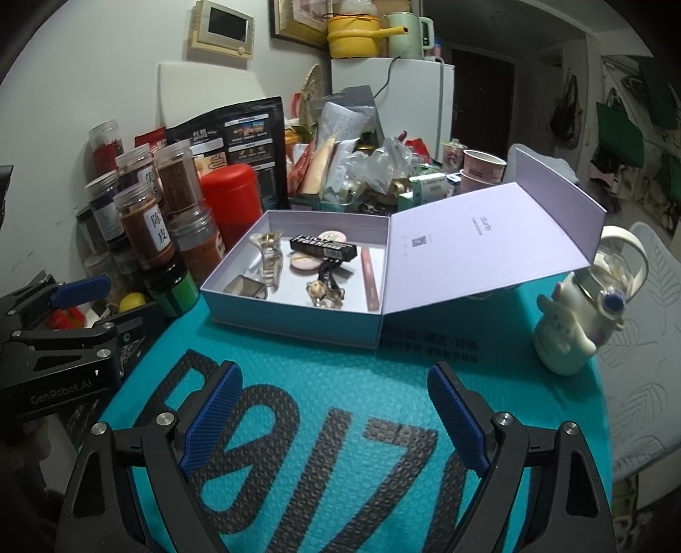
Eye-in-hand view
Q1. From where this photo was taken, how far away is the point at (386, 196)? Report lengths in mm.
A1. Roughly 596 millimetres

Q2. What distance is there between the point at (287, 83) and the point at (164, 365)? Report lengths in mm.
A2. Roughly 953 millimetres

Q3. depth of the point at (516, 370)
Report lengths in mm.
A3. Roughly 253 millimetres

Q4. Estimate the camera's range to the point at (287, 83). Report lengths in mm.
A4. Roughly 717 millimetres

